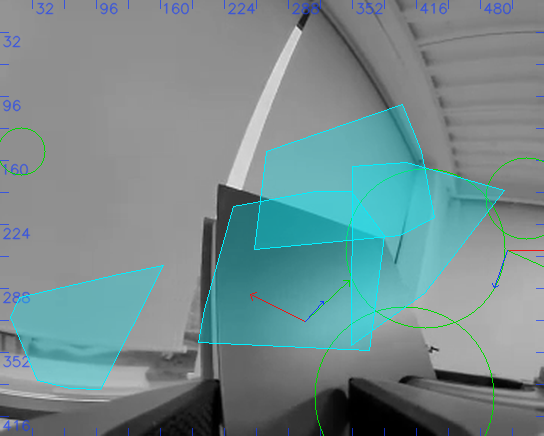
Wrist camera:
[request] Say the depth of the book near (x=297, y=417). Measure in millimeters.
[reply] 53
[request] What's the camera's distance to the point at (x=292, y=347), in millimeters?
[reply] 70
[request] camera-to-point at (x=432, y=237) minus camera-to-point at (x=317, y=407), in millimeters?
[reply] 1805
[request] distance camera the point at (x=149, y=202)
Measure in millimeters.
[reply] 601
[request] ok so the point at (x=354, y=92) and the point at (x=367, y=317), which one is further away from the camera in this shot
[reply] point at (x=354, y=92)
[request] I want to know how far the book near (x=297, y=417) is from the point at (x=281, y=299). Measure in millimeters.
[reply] 42
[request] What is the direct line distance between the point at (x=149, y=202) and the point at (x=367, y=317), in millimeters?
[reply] 638
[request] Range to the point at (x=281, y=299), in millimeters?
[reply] 81
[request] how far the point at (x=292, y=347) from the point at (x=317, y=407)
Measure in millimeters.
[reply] 23
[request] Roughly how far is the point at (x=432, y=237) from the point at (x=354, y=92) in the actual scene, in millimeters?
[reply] 1476
